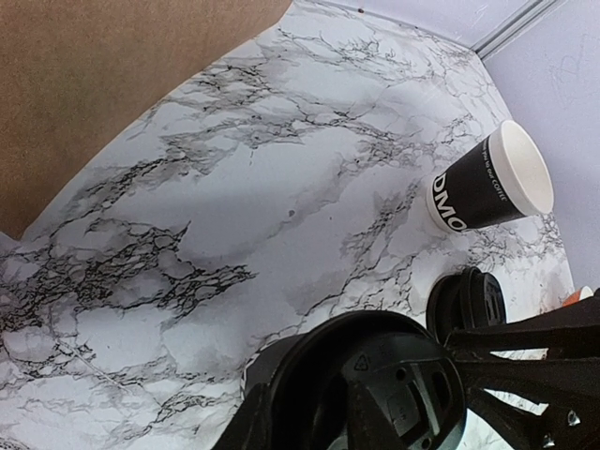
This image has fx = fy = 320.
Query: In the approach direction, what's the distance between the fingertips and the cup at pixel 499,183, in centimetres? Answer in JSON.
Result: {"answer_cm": 15.5}
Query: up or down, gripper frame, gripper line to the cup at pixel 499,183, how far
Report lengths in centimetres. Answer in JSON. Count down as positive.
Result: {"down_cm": -3.0}
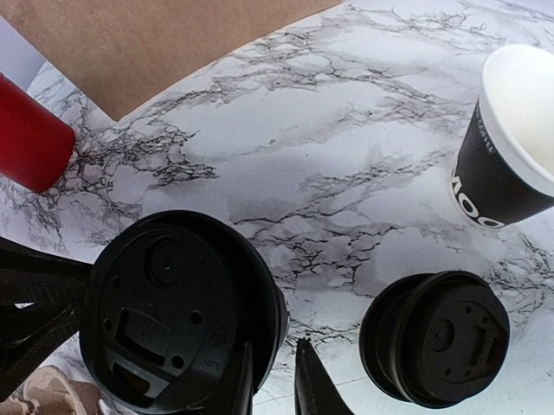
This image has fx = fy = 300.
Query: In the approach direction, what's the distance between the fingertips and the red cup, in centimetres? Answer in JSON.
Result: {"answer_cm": 22.0}
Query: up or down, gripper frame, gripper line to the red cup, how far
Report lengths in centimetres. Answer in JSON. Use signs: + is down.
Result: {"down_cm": -3.4}
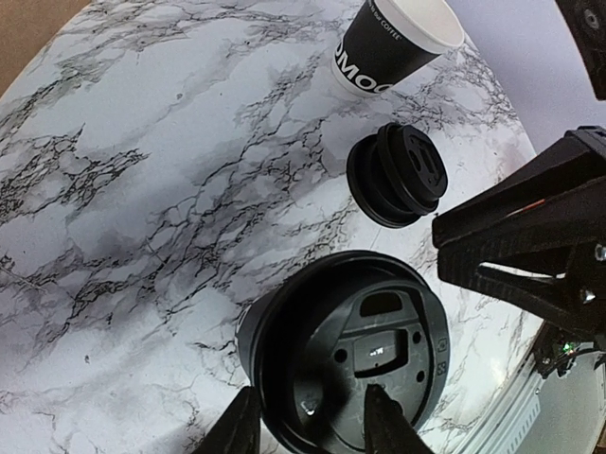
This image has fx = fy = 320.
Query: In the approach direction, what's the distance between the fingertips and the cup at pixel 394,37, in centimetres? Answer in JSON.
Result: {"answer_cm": 19.1}
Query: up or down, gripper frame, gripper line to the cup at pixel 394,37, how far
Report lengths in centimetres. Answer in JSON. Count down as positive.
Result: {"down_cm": -13.7}
